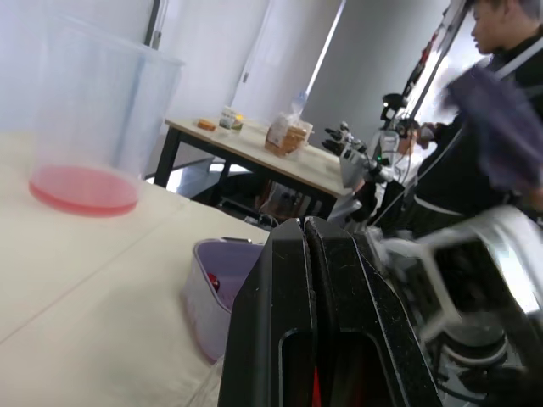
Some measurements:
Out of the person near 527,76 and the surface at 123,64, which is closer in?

the surface at 123,64

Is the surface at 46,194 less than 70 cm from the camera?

yes

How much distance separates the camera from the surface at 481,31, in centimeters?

96.8 cm

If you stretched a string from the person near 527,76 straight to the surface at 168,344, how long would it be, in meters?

1.039 m

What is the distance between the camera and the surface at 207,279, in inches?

13.6 in

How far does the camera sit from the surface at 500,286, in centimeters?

15.8 cm

